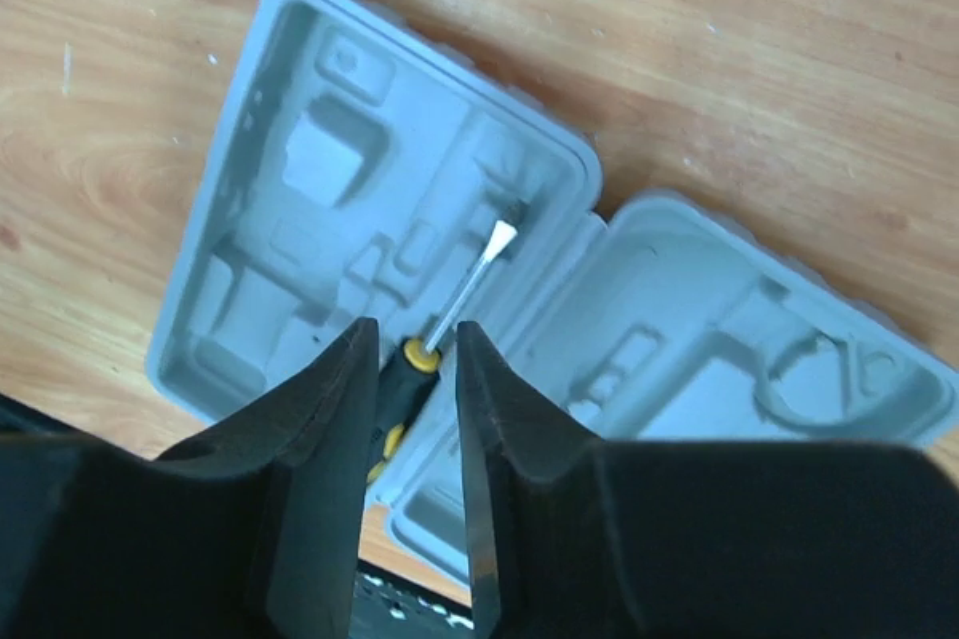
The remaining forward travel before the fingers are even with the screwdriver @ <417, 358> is 4.2 cm.
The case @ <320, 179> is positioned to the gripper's left.
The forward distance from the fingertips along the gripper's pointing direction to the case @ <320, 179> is 8.1 cm.
